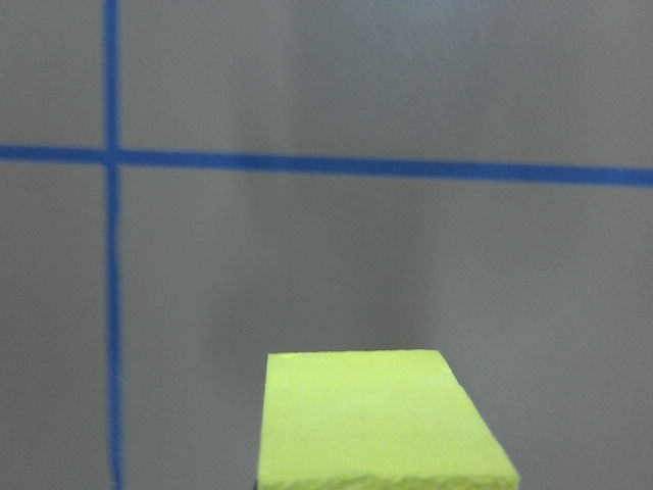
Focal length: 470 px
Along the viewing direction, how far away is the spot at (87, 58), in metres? 0.293 m
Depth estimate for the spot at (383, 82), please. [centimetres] 27.4 cm
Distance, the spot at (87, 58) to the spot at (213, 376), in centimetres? 21.5 cm
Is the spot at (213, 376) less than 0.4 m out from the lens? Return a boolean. true
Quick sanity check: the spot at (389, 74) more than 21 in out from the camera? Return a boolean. false
